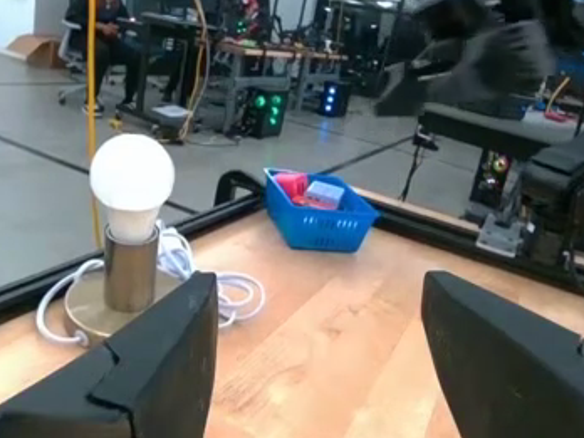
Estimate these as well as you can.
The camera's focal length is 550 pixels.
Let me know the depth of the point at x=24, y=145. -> Approximately 130.2 in.
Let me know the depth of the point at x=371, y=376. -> Approximately 17.4 in.
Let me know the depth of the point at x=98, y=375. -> Approximately 2.6 in.
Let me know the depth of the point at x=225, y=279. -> Approximately 19.9 in.
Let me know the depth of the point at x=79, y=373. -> Approximately 2.6 in.
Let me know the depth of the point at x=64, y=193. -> Approximately 107.5 in.
